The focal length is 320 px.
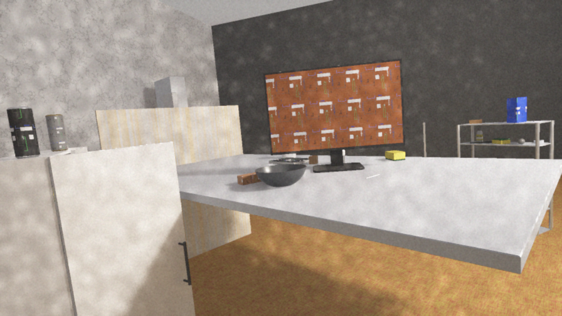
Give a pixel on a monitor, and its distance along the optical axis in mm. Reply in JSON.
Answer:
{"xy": [335, 110], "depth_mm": 1380}

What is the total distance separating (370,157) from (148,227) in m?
1.152

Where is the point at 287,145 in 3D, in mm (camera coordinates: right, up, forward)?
(30, 58, 1422)

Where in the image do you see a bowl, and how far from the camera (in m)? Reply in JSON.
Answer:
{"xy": [281, 177], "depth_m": 1.077}

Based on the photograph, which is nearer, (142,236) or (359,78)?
(142,236)

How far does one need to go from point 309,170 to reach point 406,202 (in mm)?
645

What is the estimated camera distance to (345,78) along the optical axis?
1.359 m

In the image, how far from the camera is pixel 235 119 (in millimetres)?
2453

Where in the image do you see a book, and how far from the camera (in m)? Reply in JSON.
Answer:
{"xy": [289, 160], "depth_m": 1.715}

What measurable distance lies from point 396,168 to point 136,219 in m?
0.983

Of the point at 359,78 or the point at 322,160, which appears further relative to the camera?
the point at 322,160

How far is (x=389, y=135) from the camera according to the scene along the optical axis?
1.370 meters

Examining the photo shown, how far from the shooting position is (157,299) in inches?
40.79

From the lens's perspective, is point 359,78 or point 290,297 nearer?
point 359,78

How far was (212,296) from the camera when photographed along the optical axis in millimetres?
1679

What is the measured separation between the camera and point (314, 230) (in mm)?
2524

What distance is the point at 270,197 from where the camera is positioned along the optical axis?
98.1 cm

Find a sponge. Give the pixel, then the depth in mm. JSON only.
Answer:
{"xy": [395, 155], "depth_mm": 1473}

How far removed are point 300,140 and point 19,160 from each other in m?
0.974

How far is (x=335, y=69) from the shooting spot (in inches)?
53.49

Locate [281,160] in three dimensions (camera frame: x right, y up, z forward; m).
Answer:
(0.005, -0.016, 1.744)
